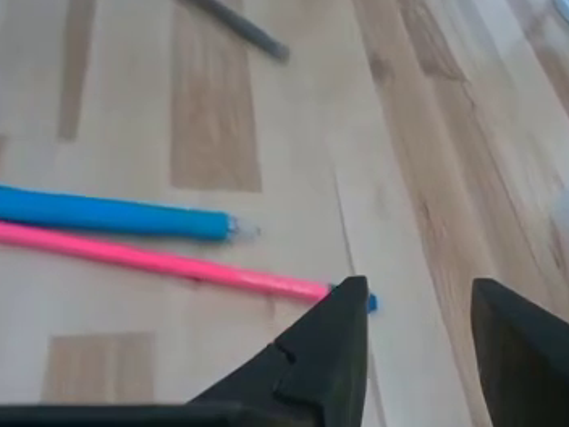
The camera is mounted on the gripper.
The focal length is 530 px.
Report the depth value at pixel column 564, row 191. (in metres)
Roughly 0.347 metres from the viewpoint.
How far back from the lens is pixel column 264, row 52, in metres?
Approximately 0.350 metres.
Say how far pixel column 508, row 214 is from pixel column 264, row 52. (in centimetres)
About 19.1 centimetres apart.
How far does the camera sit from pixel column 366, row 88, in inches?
I'd say 14.0 inches.
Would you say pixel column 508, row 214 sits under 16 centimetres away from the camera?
no
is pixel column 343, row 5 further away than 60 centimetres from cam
no
